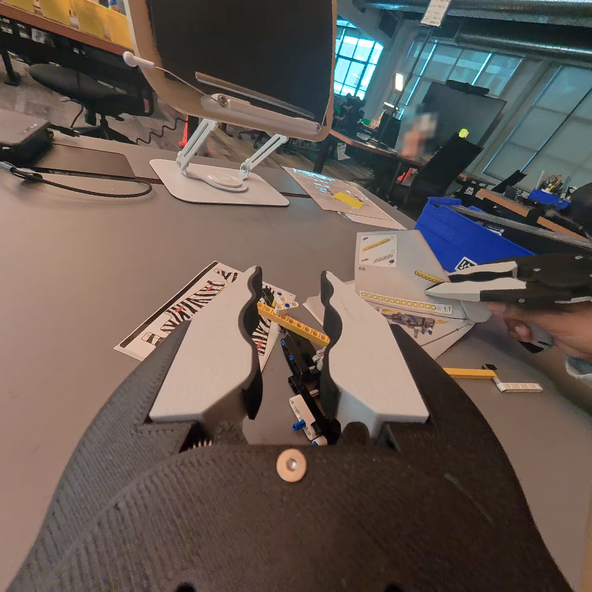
Input: I need to know if pixel (x=186, y=411) is closer than 50 mm to the camera.
Output: No.
Input: depth of pixel (x=435, y=339)
Use a full sentence.
Output: Pixel (x=435, y=339) appears at a camera distance of 313 mm.
Input: How far is pixel (x=42, y=28) from where the picture was taken? Use a full sentence.
Output: The camera is separated from pixel (x=42, y=28) by 933 mm.
Input: Give me the direct distance from pixel (x=435, y=339) to pixel (x=445, y=173). Use a full sentence.
Output: The direct distance between pixel (x=435, y=339) and pixel (x=445, y=173) works out to 2542 mm.
Input: What's the camera depth reading for pixel (x=428, y=1)? Use a full sentence.
Output: From where the picture was taken, pixel (x=428, y=1) is about 4485 mm away.
Input: Straight-line distance, pixel (x=330, y=173) to pixel (x=42, y=28)? Use a full sentence.
Output: The distance from pixel (x=330, y=173) to pixel (x=42, y=28) is 3659 mm.
Input: Pixel (x=330, y=173) is further than pixel (x=445, y=173) by how much? Use a full sentence.
Output: In this image, pixel (x=330, y=173) is behind pixel (x=445, y=173) by roughly 1856 mm.
